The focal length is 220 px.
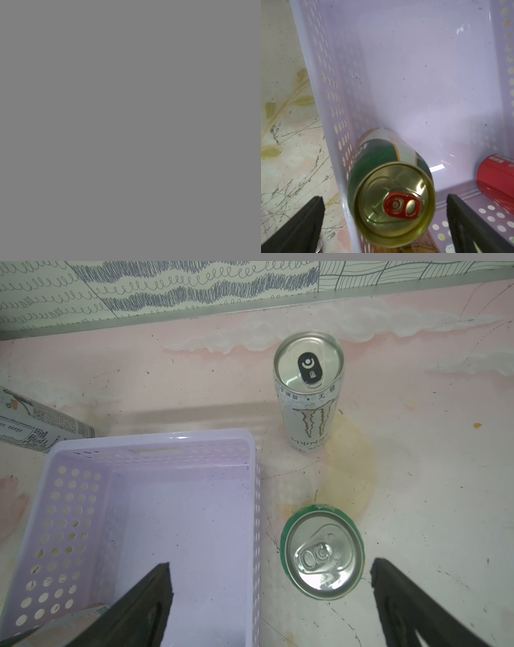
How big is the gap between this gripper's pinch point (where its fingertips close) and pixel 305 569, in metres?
0.07

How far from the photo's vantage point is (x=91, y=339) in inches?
17.49

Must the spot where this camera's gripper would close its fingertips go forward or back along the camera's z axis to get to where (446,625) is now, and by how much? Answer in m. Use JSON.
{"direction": "back", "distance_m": 0.039}

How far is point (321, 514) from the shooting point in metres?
0.16

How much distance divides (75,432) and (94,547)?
6.08 inches

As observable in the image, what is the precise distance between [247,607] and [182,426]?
0.828 feet

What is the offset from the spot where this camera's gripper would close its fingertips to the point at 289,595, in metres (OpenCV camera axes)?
(0.031, 0.105, 0.157)

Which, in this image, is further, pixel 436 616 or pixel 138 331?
pixel 138 331

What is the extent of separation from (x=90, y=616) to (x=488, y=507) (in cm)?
46.6

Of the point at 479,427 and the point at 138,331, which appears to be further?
the point at 138,331

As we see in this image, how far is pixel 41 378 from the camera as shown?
0.44m

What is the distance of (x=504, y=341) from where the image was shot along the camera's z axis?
27.1 cm

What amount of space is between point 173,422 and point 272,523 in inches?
8.34

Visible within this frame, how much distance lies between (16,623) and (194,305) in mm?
486

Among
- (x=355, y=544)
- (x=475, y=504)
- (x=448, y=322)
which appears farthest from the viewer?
(x=448, y=322)

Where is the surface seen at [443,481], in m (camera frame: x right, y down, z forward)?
(0.225, 0.031, 0.246)

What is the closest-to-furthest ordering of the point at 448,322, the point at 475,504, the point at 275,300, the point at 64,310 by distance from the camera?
the point at 475,504, the point at 448,322, the point at 275,300, the point at 64,310

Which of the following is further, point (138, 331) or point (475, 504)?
point (138, 331)

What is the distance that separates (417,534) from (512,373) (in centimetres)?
23.8

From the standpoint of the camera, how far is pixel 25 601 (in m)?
0.25

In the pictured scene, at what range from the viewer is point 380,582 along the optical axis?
0.09 m

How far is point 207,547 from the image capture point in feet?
0.94

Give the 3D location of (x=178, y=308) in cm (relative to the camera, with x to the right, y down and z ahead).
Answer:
(-15.5, -26.9, 43.5)

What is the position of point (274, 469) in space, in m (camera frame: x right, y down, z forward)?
(0.026, 0.019, 0.295)

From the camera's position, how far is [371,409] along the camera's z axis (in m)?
0.29

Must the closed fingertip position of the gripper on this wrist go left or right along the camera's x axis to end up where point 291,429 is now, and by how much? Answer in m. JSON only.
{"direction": "right", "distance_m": 0.031}

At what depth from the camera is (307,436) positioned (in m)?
0.23
